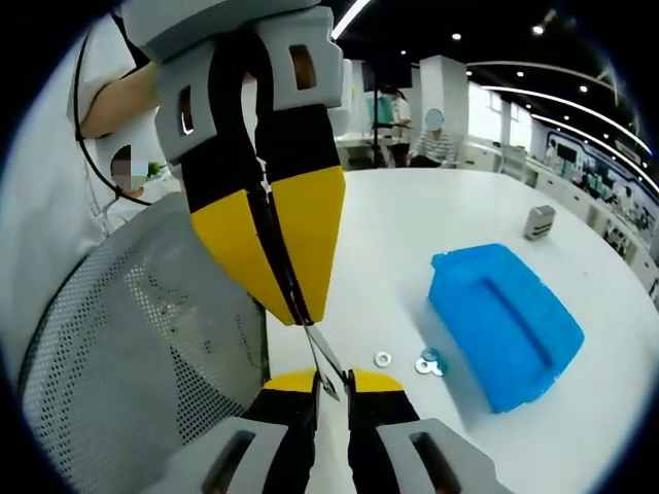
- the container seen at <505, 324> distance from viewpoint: 17.5 centimeters
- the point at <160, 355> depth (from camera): 10.2 centimeters
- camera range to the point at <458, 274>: 21.5 centimeters
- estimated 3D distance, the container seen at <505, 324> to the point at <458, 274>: 8.2 centimeters
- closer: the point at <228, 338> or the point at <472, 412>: The point at <472, 412>
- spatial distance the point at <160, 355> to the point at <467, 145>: 389.4 centimeters
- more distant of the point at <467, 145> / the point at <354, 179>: The point at <467, 145>
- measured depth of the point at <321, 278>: 6.2 centimeters
